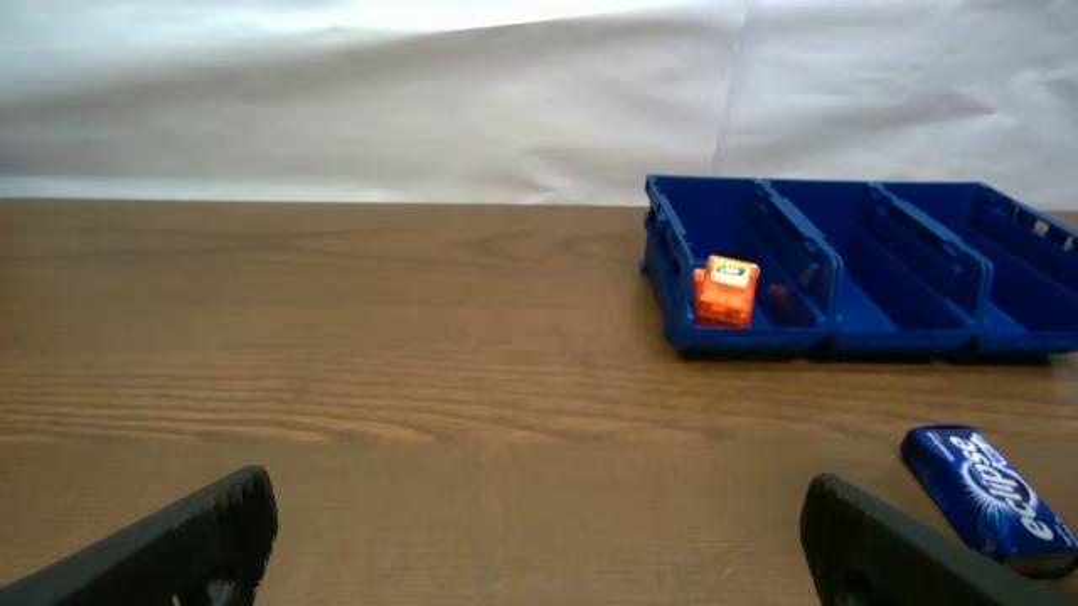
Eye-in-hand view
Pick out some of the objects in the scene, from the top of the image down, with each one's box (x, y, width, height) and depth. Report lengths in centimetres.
- blue plastic bin: [642, 175, 199, 179], 48.6 cm
- blue plastic bin: [761, 180, 229, 177], 41.2 cm
- blue plastic bin: [883, 183, 195, 172], 41.2 cm
- orange tic tac box: [694, 256, 66, 71], 38.8 cm
- blue eclipse gum pack: [901, 426, 177, 151], 26.5 cm

